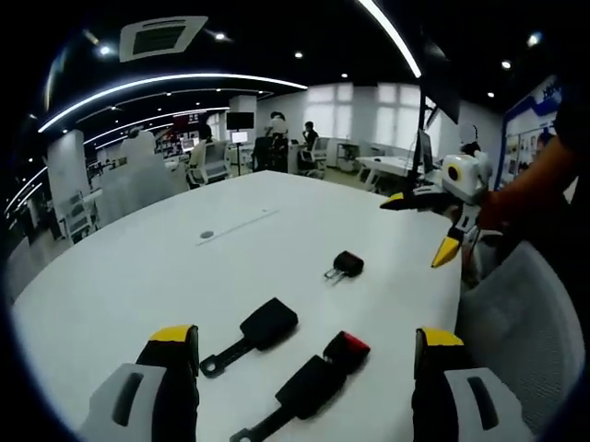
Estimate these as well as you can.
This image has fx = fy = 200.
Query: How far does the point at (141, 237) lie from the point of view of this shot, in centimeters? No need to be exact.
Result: It's about 49 centimeters away.
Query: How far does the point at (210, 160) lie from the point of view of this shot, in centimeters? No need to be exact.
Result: It's about 248 centimeters away.
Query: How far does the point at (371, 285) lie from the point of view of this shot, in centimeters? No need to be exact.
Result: It's about 35 centimeters away.
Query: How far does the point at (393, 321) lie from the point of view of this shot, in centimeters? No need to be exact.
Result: It's about 27 centimeters away.
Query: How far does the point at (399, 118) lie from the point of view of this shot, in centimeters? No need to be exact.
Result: It's about 336 centimeters away.
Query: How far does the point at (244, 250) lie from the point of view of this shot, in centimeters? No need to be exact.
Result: It's about 45 centimeters away.
